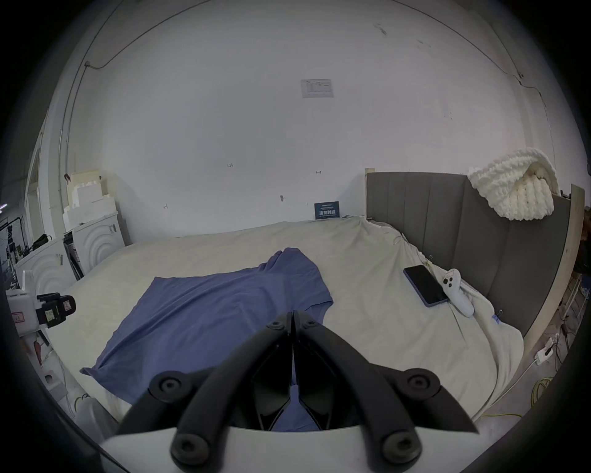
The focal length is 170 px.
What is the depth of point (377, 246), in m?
0.645
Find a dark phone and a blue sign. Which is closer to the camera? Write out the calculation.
Dark phone: at (425, 285), depth ≈ 38.4 cm
Blue sign: at (323, 209), depth ≈ 121.8 cm
Compare the depths: 38.4 < 121.8
Answer: dark phone
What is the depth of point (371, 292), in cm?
42.1
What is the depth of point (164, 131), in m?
0.972
